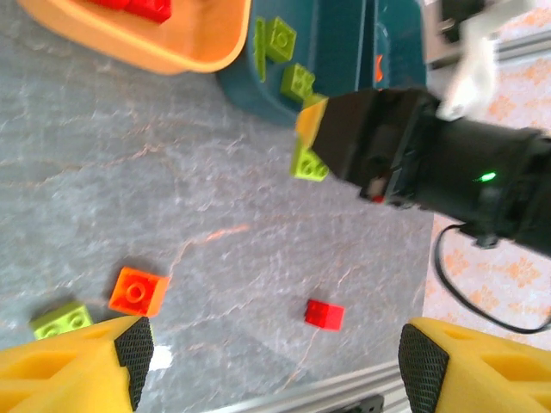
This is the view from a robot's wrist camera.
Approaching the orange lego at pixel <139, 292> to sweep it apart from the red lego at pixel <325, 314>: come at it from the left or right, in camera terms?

Right

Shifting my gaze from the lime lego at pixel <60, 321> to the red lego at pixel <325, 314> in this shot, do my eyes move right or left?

Right

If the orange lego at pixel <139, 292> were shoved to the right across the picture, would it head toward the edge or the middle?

The middle

